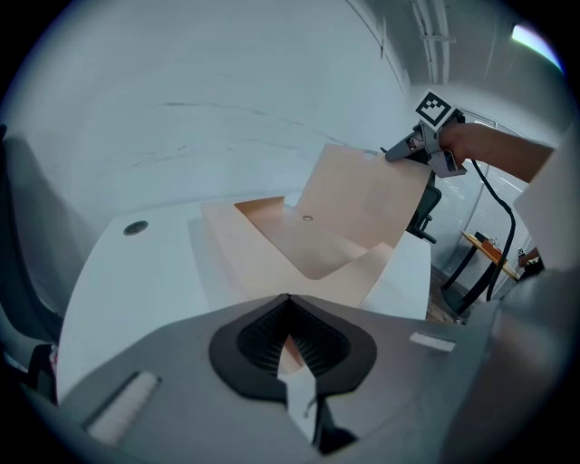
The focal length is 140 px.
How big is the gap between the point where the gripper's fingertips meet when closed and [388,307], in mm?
221

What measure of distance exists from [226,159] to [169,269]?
0.395 m

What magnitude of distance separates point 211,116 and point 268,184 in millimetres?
341

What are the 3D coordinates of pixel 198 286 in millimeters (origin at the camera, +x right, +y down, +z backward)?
(-141, 89, -180)

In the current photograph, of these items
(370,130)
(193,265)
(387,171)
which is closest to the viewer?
(193,265)

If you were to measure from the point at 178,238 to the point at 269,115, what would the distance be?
1.713 ft

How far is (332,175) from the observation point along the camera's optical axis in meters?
0.361

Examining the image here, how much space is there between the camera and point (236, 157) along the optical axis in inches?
17.48

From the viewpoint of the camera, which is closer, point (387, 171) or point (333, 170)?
point (387, 171)

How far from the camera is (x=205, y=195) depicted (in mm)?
433

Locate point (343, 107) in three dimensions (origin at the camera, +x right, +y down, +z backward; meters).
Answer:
(0.325, -0.738, -0.631)

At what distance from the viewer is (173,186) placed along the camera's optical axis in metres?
0.349

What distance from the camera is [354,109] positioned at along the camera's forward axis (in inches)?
27.17

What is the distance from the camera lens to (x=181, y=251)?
0.738 feet

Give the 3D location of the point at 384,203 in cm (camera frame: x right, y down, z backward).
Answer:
(22.4, -6.1, -28.4)

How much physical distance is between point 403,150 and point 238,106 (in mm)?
504

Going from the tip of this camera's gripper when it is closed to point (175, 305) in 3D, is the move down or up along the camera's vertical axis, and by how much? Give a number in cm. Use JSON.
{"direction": "down", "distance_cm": 5.4}

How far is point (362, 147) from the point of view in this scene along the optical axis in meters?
0.934

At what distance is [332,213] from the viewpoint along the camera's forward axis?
361 millimetres

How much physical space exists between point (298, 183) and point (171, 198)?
1.845 ft

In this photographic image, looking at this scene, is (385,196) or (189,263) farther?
(385,196)

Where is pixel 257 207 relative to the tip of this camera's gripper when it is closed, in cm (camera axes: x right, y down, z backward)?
(-9.6, -11.4, -25.4)

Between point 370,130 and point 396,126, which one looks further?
point 396,126

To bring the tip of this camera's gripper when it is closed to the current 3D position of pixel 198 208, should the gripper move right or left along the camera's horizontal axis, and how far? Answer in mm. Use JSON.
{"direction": "left", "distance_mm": 289}

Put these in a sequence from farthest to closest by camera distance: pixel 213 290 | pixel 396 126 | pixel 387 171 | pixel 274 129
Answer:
pixel 396 126 → pixel 274 129 → pixel 387 171 → pixel 213 290

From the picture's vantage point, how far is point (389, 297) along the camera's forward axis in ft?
0.733

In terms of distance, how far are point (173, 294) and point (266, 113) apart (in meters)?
0.606
